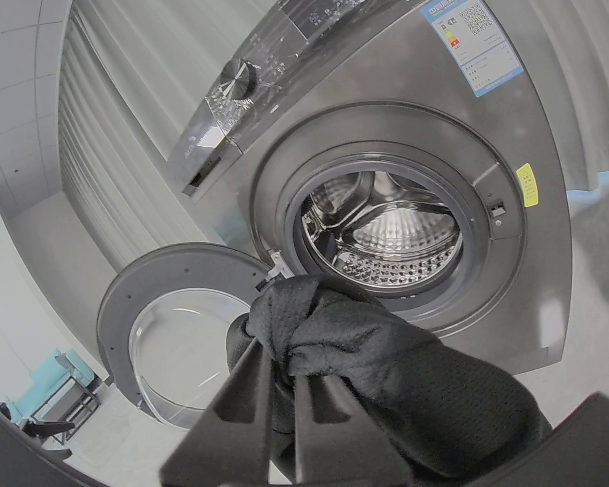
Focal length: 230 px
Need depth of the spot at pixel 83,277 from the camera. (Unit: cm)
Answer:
252.4cm.
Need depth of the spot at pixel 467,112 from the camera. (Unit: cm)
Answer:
19.7cm.
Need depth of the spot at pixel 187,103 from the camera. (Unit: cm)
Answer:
86.8cm.
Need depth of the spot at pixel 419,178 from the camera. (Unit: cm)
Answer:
26.9cm.
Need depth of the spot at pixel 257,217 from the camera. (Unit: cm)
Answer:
43.2cm.
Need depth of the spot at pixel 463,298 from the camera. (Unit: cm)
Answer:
34.8cm.
